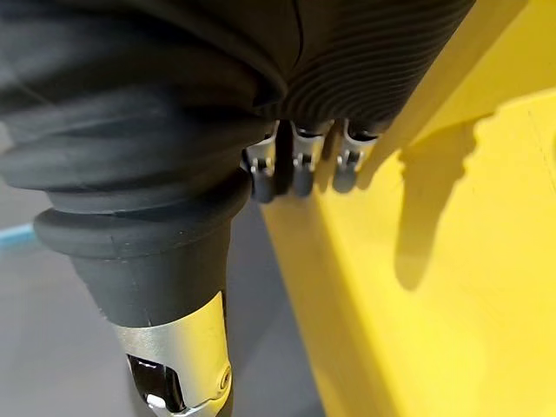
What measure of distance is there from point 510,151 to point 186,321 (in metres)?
0.17

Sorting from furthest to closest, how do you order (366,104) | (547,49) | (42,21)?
1. (547,49)
2. (366,104)
3. (42,21)

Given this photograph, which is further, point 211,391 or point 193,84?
point 211,391

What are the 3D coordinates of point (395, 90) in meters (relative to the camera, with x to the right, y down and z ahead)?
(0.041, -0.042, 0.088)

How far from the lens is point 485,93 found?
135 millimetres

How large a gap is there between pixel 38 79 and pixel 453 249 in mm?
172

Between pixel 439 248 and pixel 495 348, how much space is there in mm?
52

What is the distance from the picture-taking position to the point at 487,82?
0.431 feet

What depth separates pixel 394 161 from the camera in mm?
159

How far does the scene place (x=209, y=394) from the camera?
3.78 inches

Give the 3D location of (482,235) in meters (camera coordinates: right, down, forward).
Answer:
(0.109, 0.009, 0.136)

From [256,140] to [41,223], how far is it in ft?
0.18

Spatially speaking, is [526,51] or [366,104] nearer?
[366,104]

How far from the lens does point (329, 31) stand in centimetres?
6.2

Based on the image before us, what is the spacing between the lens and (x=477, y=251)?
13.6 cm

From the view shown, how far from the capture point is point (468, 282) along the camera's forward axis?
13.6 centimetres

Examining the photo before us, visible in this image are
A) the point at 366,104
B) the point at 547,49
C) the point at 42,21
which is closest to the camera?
the point at 42,21

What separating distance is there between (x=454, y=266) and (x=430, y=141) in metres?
0.07

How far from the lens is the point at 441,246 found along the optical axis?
14.4 cm

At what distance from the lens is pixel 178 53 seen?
44 mm

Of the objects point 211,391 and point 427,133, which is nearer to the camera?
point 211,391

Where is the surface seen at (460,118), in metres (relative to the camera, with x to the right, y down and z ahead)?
(0.104, -0.054, 0.145)

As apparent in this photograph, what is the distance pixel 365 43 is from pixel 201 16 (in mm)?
43
